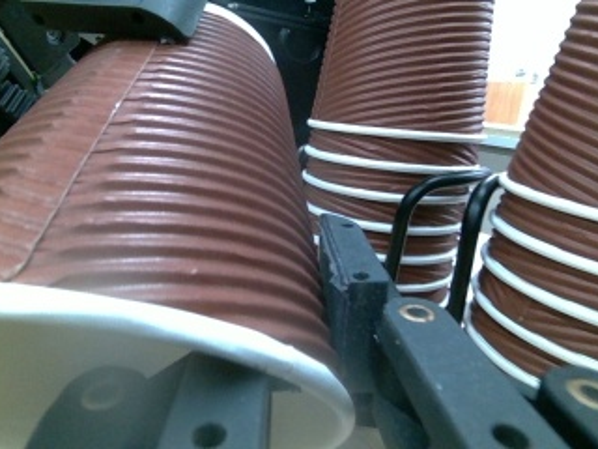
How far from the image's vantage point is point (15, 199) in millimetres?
56

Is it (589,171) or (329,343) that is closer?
(329,343)

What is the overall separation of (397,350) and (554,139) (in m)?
0.102

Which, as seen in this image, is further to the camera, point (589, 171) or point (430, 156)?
point (430, 156)

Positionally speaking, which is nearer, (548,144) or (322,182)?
(548,144)

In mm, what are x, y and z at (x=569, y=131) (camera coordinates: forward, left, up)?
(127, -81, 28)

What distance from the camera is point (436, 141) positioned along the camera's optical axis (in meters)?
0.178

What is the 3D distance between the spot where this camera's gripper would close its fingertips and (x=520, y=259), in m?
0.078

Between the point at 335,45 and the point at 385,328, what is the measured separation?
15.8 centimetres

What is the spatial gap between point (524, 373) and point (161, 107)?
13.9 cm

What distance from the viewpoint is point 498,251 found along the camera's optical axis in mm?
152

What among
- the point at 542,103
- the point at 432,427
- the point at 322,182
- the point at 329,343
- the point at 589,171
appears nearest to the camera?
the point at 432,427

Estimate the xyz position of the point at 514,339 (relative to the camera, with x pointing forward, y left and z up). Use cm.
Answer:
(14.3, -7.3, -3.9)

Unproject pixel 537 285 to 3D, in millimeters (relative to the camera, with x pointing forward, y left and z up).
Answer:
(134, -75, -19)

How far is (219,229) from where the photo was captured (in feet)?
0.208

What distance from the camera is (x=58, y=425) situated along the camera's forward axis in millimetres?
47

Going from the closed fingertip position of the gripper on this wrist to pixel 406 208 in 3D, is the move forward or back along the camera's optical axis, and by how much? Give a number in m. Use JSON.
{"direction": "forward", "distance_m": 0.060}

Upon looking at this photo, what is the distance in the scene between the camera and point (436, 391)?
0.055 metres

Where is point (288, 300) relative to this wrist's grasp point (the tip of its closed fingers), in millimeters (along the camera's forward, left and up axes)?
(-45, 2, -6)

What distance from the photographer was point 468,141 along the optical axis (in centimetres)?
18.2

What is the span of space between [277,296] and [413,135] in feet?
0.421

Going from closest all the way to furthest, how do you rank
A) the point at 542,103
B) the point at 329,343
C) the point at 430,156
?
the point at 329,343 → the point at 542,103 → the point at 430,156

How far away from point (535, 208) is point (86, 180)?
132 millimetres

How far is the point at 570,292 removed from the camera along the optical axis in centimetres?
12.6

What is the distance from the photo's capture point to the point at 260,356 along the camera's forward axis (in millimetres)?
57

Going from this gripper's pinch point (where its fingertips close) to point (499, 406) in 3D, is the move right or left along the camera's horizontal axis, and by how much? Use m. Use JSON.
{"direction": "right", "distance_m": 0.024}
